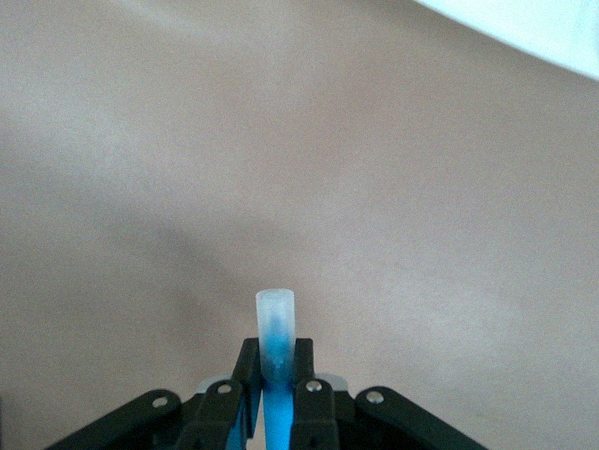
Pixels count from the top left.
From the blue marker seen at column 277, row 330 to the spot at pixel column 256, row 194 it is 0.19 m.
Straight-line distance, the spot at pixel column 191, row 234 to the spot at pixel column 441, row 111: 0.25 m.
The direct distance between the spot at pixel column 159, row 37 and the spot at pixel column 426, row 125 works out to 0.26 m.
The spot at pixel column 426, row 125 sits 0.33 m from the camera.
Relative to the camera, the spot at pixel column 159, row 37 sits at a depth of 0.34 m.
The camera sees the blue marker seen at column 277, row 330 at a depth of 0.14 m.
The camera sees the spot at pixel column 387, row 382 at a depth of 0.31 m.
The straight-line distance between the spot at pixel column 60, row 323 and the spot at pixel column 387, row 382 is 0.29 m.
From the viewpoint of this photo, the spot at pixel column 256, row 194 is 0.32 m away.
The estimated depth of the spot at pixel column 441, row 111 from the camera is 0.33 m.
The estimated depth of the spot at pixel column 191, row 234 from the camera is 0.32 m.
